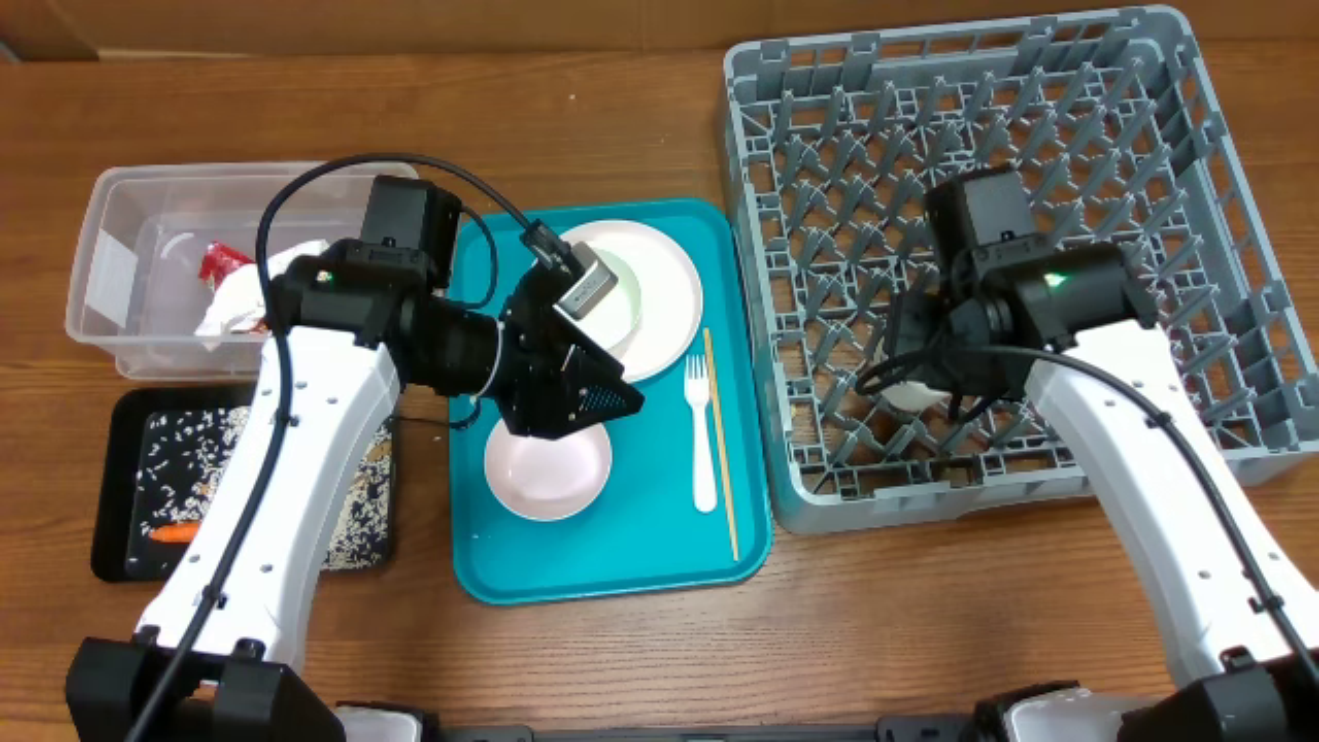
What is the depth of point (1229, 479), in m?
0.45
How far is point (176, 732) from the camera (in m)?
0.44
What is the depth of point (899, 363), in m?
0.69
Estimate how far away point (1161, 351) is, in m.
0.49
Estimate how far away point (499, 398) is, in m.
0.65
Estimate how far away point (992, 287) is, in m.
0.54
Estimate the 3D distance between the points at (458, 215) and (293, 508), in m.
0.26
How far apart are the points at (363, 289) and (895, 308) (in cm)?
39.5
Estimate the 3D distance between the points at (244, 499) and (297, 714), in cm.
10.2
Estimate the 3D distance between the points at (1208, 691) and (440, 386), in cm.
45.9
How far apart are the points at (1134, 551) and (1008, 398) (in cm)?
24.6
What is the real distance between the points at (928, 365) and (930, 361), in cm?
0.3
